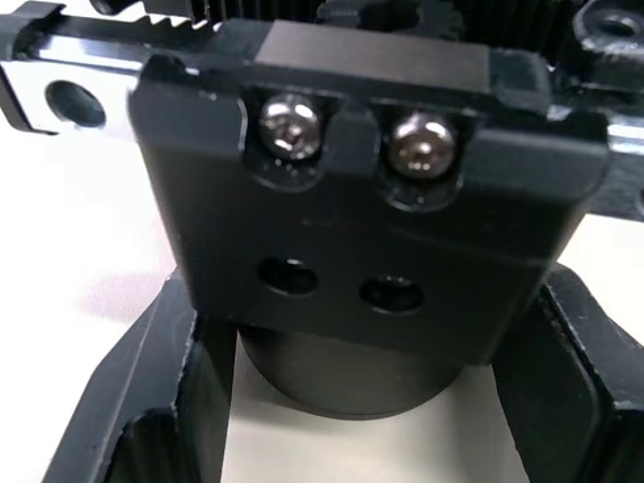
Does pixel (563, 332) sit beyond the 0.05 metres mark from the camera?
yep
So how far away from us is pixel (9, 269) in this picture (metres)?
0.106 metres
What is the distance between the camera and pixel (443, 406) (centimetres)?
9.0 centimetres
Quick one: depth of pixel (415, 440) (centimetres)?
8.6 centimetres
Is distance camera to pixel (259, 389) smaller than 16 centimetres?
yep
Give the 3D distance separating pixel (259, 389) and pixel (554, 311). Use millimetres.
51 millimetres
